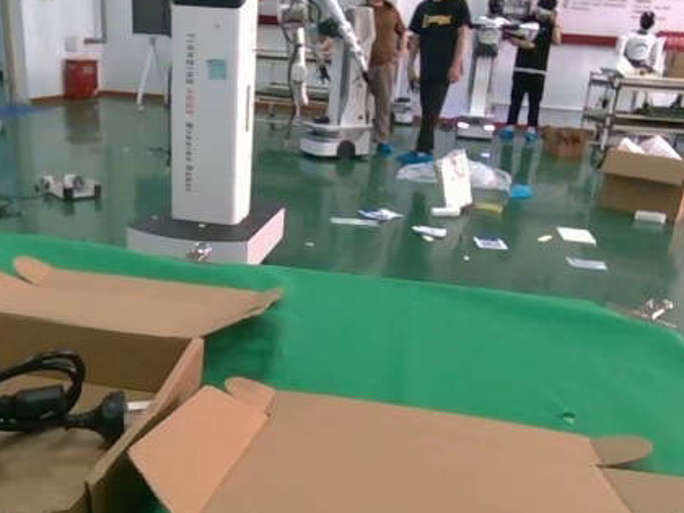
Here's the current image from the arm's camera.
> Which has more distance from the camera: the spot at column 287, row 261 or the spot at column 131, row 36? Reply in plain English.
Of the spot at column 131, row 36 and the spot at column 287, row 261, the one sitting further away is the spot at column 131, row 36.
> which of the spot at column 481, row 256 and the spot at column 93, row 124 does the camera see from farther away
Reply in plain English.
Out of the spot at column 481, row 256 and the spot at column 93, row 124, the one further from the camera is the spot at column 93, row 124.
> Depth of the spot at column 549, row 336 from the viewer? Measure in meters. Reply in plain English.
The image puts the spot at column 549, row 336 at a depth of 0.65 m.
> For this image, determine the depth of the spot at column 313, row 422. Measure in meters. Reply in plain English.
The camera is separated from the spot at column 313, row 422 by 0.45 m.
> Say how far the spot at column 549, row 336 is from the spot at column 510, row 460. Measure in meters. Reply in plain English.
In the real scene, the spot at column 549, row 336 and the spot at column 510, row 460 are separated by 0.26 m, point to point.
> Distance of the spot at column 510, row 460 from the lens? Measure in meters. Reply in plain English.
The z-distance from the camera to the spot at column 510, row 460 is 0.42 m.
> How far apart, point to point, are the spot at column 481, row 256 and the spot at column 287, row 261? Measure in meters. Reply in plain English.
The distance of the spot at column 481, row 256 from the spot at column 287, row 261 is about 1.04 m.
> how far is the spot at column 313, row 422 from the spot at column 131, row 36 in real life
Measure in meters. Reply in plain English.
The 3D distance between the spot at column 131, row 36 and the spot at column 313, row 422 comes to 7.08 m.
